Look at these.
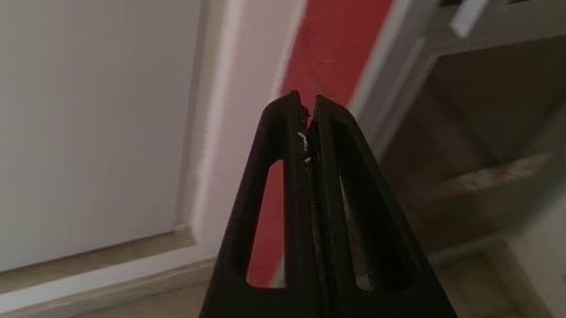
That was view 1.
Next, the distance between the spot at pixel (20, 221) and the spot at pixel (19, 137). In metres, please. 0.228 m
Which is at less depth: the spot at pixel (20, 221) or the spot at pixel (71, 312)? the spot at pixel (20, 221)
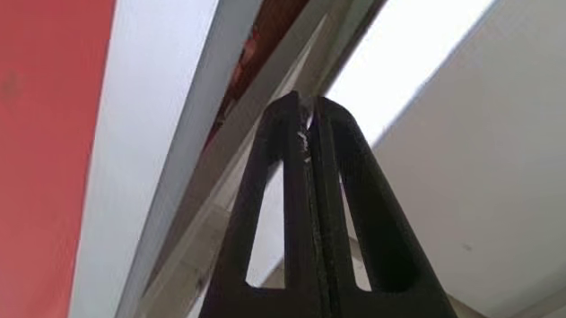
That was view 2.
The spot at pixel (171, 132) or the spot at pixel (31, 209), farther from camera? the spot at pixel (31, 209)
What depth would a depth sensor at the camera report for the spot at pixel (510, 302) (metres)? 1.221 m
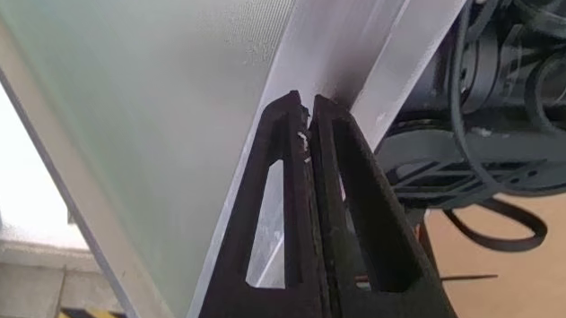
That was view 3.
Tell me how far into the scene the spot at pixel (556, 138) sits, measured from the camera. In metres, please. 0.358 m
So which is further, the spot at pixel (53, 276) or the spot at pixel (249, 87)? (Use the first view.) the spot at pixel (53, 276)
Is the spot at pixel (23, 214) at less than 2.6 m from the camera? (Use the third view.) yep
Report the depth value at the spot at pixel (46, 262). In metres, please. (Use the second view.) 0.228 m
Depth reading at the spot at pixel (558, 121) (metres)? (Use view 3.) 0.355 m
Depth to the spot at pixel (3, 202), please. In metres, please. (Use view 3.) 1.136 m
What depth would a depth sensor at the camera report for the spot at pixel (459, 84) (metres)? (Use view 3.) 0.323 m
